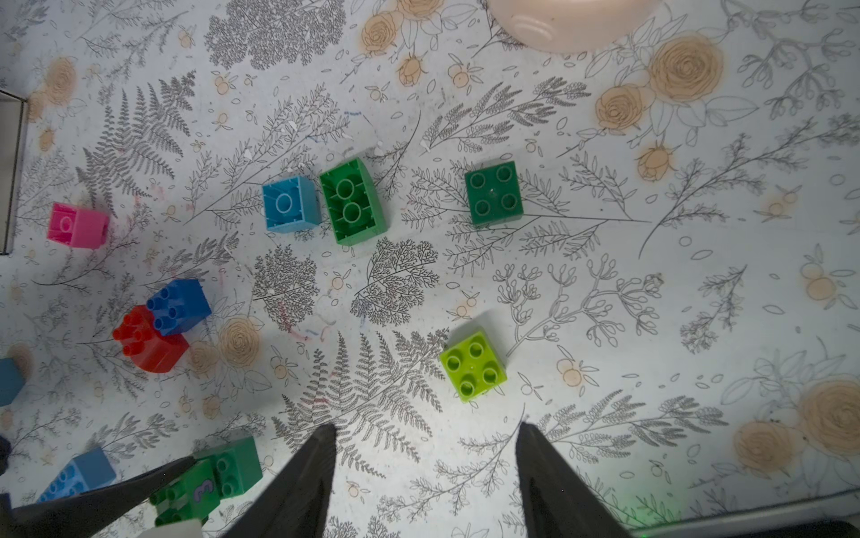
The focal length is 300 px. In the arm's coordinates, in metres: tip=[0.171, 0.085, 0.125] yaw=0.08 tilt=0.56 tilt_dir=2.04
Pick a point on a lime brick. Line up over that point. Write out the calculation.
Lime brick: at (473, 366)
Spot straight below the gripper: (463, 364)
Gap right in the picture: about 0.006 m
Gap up in the picture: about 0.000 m
Picture right, in the arm's axes = (cos(yaw), sin(yaw)) = (cos(0.08), sin(0.08)) = (0.997, 0.080)
Picture up, in the arm's axes = (-sin(yaw), cos(yaw)) = (-0.080, 0.997)
Move = gap right * picture right + gap up * picture up = 0.006 * (0.997, 0.080) + 0.000 * (-0.080, 0.997) = (0.006, 0.000) m
New position = tip + move = (0.171, 0.085) + (0.006, 0.000) = (0.177, 0.085) m
Length of the move = sqrt(0.006^2 + 0.000^2) = 0.006 m
Already lined up (within 0.02 m)? 0.006 < 0.02, so yes
